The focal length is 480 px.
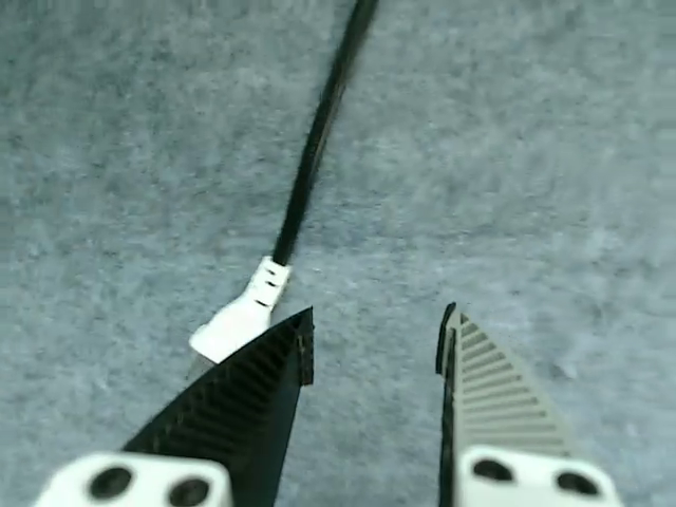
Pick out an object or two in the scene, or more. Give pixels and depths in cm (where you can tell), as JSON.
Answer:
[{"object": "white two-prong plug", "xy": [238, 322], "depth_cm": 15.8}, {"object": "thin black cord", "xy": [318, 138]}, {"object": "grey carpeted tabletop", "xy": [549, 158], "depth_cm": 13.2}]

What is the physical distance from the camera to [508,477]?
7.4 cm

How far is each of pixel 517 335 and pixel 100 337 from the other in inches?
5.49

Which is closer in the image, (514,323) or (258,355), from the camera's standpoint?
(258,355)

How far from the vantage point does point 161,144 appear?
5.79 inches

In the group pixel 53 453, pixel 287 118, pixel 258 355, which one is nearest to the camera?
pixel 258 355

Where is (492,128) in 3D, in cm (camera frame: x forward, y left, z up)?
(13.3, -4.5, 3.3)

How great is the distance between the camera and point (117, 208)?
0.155m

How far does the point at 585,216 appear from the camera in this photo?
0.135 m

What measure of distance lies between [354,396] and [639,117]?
0.382ft

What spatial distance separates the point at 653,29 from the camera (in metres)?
0.121

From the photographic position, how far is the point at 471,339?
0.114 meters

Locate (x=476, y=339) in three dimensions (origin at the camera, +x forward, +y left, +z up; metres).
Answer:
(0.114, -0.035, -0.022)

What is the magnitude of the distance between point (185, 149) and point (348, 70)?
54 millimetres

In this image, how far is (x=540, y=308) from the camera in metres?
0.144

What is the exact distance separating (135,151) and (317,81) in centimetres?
6.0

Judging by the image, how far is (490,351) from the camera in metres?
0.110

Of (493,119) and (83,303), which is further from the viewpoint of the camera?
(83,303)
